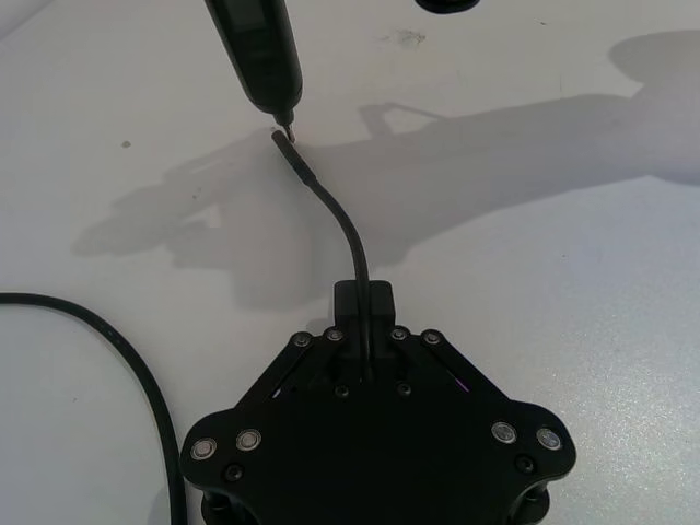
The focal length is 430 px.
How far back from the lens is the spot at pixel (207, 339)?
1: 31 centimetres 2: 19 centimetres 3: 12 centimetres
2
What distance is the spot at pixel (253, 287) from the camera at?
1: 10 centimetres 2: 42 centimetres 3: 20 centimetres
3
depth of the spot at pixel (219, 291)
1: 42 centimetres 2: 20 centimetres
2
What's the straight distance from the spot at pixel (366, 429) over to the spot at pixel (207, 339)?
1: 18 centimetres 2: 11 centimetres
2
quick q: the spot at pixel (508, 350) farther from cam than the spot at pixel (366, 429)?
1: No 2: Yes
2
